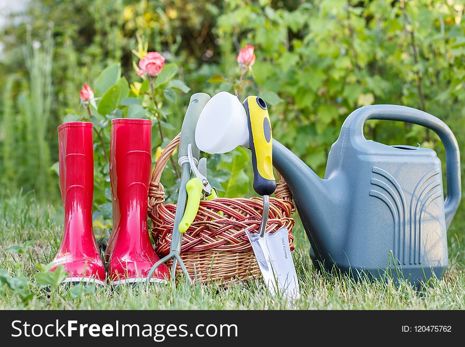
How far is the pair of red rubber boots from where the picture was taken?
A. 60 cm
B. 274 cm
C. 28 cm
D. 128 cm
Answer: D
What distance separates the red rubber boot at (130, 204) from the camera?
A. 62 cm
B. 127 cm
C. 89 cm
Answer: B
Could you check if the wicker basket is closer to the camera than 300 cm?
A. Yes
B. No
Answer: A
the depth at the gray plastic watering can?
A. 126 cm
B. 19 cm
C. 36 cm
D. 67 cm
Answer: A
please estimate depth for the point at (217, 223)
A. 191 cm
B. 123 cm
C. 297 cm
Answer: B
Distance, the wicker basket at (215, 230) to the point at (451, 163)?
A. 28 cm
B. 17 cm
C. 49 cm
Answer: C
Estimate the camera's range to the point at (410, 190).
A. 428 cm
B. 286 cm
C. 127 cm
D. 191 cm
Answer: C
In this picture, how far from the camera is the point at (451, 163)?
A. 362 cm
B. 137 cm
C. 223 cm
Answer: B
